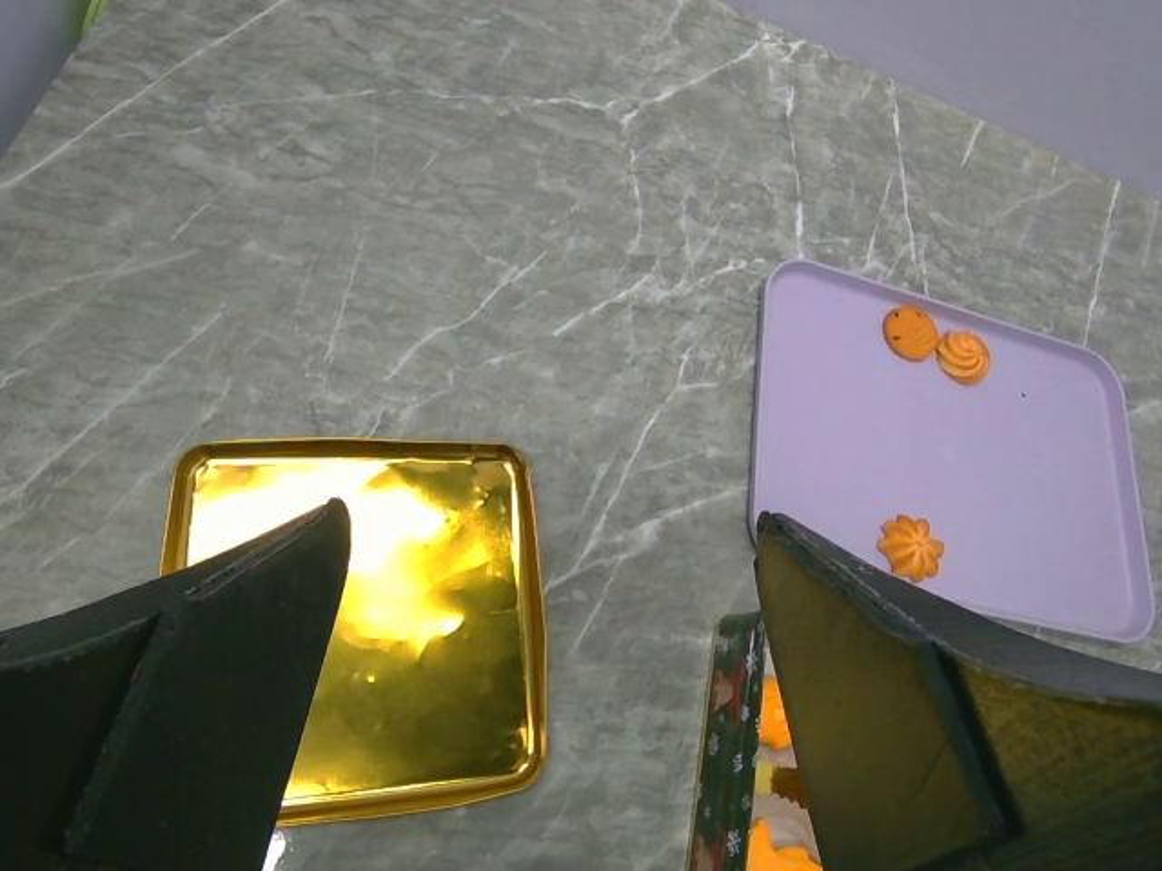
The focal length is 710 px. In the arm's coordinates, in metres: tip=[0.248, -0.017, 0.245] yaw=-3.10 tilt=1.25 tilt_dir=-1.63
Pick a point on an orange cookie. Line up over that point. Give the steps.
Orange cookie: pixel (910, 331)
Spot straight below the gripper: (433, 626)
Gap right in the image ≈ 0.313 m
Gap up in the image ≈ 0.215 m
Image right, in the arm's axes = (cos(yaw), sin(yaw)) = (cos(-3.10), sin(-3.10)) = (-0.999, -0.042)
Image up, in the arm's axes = (-sin(yaw), cos(yaw)) = (0.042, -0.999)
Move = gap right × image right + gap up × image up = 0.313 × (-0.999, -0.042) + 0.215 × (0.042, -0.999) = (-0.304, -0.228) m
Goal = tip + move = (0.248, -0.017) + (-0.304, -0.228) = (-0.056, -0.245) m
Distance to move = √((-0.304)² + (-0.228)²) = 0.380 m
Lined up already (within 0.02 m)? 0.380 ≥ 0.02, so no
